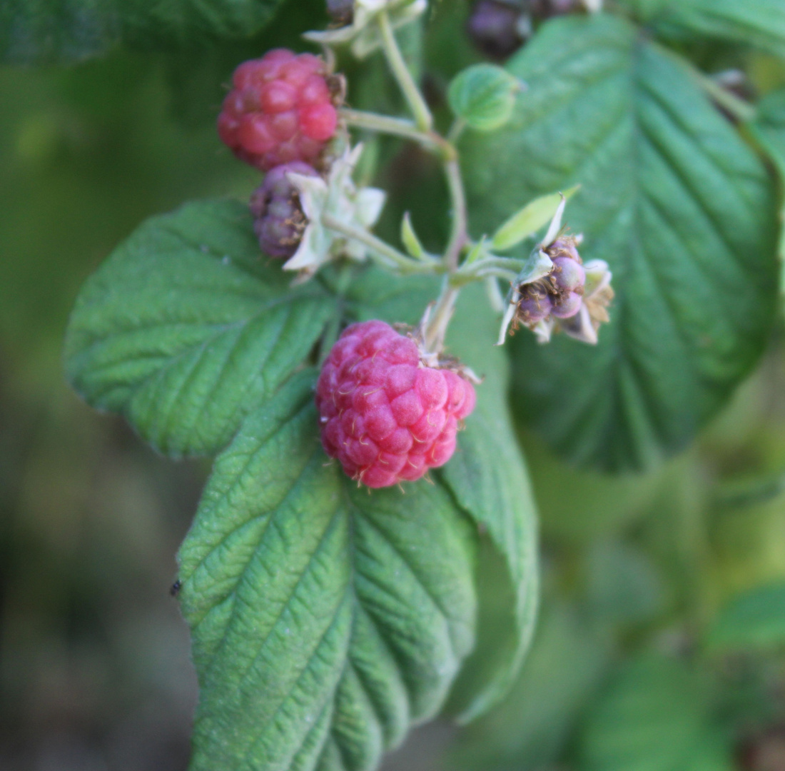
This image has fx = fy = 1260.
I'd like the distance from the camera to the dried sepal @ (x=337, y=207).
Roughly 0.138 metres.
Is the large pink raspberry @ (x=389, y=406) further back in the scene than the veined green leaf @ (x=646, y=240)? Answer yes or no.
no
What is the depth value of the green stem @ (x=380, y=247)?
Depth: 0.136 metres.
